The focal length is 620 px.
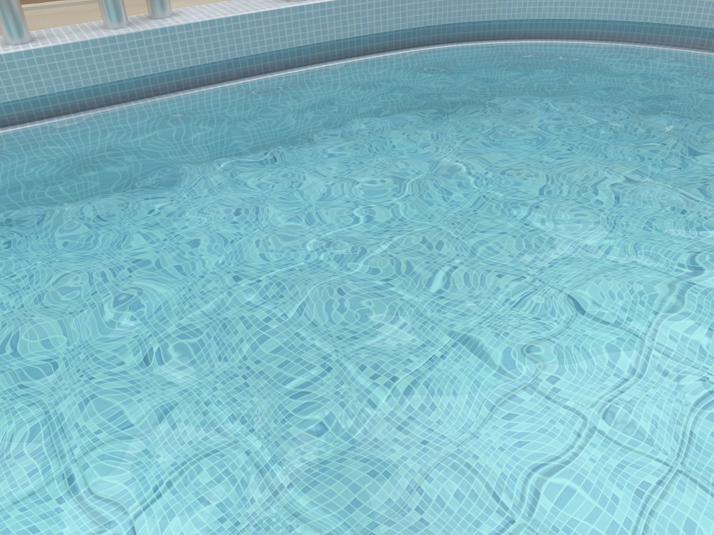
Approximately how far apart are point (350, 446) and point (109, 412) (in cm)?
54

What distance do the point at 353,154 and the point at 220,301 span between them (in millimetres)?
984

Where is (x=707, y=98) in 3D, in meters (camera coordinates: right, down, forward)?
(1.54, -0.74, 2.71)

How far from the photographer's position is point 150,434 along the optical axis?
1.28 m

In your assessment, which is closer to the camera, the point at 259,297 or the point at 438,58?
the point at 259,297

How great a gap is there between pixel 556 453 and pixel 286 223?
3.67 ft

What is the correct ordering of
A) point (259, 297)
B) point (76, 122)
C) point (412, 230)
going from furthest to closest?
point (76, 122) > point (412, 230) > point (259, 297)

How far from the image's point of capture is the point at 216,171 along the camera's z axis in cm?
234

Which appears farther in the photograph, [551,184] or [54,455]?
[551,184]

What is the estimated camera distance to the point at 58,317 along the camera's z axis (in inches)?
64.3

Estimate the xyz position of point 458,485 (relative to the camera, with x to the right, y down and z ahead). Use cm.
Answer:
(19, 41, 115)

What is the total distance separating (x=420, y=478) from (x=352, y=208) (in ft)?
3.51

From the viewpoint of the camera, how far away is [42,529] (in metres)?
1.11

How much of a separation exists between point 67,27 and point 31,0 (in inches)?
52.4

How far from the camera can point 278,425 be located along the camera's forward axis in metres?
1.29

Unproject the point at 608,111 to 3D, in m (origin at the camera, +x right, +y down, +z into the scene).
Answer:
(1.08, -0.67, 2.65)

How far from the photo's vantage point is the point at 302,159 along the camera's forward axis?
2.39m

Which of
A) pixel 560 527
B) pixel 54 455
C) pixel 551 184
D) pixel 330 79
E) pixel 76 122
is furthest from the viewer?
pixel 330 79

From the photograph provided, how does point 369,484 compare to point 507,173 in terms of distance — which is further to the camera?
point 507,173

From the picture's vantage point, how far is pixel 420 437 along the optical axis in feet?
4.08

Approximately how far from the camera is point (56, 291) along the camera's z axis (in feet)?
5.69

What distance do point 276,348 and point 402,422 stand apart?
38 centimetres

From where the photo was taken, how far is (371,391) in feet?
4.44
